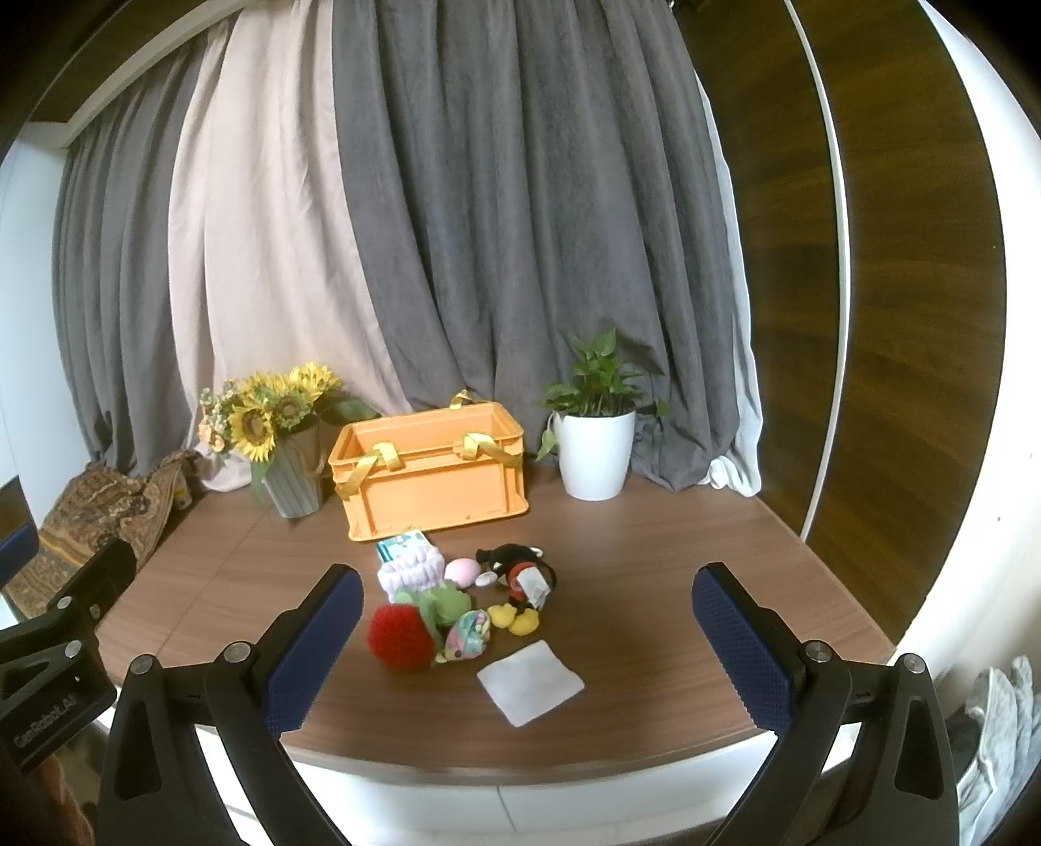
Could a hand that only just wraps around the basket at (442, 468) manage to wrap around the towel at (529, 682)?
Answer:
yes
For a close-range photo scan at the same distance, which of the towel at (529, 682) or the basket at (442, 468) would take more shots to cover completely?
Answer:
the basket
